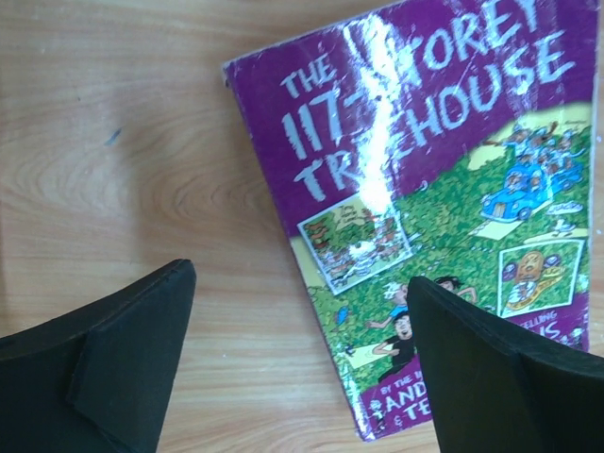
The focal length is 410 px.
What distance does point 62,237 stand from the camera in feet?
0.554

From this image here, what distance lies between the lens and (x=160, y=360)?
0.381 ft

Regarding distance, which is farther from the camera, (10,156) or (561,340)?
(561,340)

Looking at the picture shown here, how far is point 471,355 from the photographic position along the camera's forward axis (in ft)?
0.299

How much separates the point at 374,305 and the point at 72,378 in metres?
0.134

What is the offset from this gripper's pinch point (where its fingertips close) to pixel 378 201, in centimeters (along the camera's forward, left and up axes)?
(1.6, -3.3, 3.0)

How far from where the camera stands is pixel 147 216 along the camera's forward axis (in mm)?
173

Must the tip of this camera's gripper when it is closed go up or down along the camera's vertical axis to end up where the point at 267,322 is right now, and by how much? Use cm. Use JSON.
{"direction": "down", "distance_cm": 2.8}

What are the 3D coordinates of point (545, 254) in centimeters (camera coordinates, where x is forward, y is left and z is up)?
(18.7, -11.2, -1.3)

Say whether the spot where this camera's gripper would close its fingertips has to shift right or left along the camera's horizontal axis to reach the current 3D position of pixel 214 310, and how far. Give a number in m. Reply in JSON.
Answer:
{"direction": "left", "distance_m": 0.040}

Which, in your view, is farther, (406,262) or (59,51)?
(406,262)

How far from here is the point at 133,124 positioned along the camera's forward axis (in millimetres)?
160

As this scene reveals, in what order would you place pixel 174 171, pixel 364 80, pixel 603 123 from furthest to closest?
pixel 603 123 > pixel 174 171 > pixel 364 80

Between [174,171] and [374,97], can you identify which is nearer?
[374,97]

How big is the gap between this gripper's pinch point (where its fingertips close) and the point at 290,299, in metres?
0.055

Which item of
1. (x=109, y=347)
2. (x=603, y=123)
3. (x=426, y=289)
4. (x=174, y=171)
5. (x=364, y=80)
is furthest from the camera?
(x=603, y=123)

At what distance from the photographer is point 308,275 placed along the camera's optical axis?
0.172 m

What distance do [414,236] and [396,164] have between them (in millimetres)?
33

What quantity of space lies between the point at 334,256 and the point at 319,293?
0.72 inches

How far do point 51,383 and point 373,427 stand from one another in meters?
0.182

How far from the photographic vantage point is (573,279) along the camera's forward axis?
193 mm

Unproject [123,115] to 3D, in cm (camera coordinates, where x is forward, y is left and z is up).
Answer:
(15.8, 7.0, 4.3)

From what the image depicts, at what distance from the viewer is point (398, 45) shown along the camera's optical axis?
0.144 metres

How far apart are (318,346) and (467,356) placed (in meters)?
0.130

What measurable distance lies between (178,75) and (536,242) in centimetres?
16.9

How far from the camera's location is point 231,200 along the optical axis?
0.587 ft

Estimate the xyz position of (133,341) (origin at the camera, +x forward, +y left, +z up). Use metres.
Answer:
(0.097, 0.041, -0.028)
